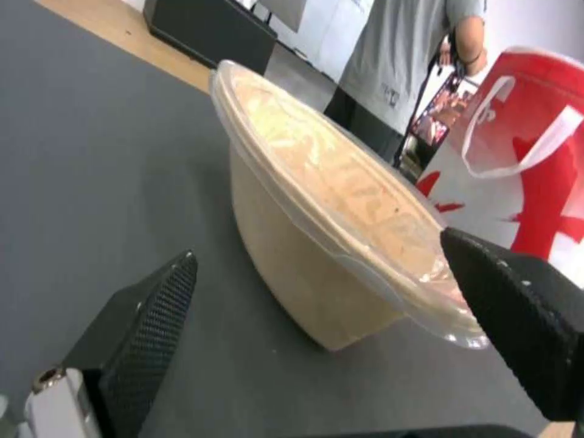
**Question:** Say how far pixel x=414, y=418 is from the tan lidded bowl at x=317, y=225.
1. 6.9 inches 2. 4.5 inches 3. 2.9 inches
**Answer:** 2. 4.5 inches

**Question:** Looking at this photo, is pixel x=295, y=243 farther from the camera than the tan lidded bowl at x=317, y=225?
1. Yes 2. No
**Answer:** 1. Yes

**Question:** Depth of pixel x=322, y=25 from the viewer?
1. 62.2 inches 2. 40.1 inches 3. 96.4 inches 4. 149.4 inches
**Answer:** 3. 96.4 inches

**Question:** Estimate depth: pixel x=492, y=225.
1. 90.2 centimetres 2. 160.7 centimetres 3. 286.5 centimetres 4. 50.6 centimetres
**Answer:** 4. 50.6 centimetres

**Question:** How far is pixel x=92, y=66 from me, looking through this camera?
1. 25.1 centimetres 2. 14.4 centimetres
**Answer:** 1. 25.1 centimetres

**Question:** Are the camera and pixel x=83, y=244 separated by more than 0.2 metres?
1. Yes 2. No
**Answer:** 2. No

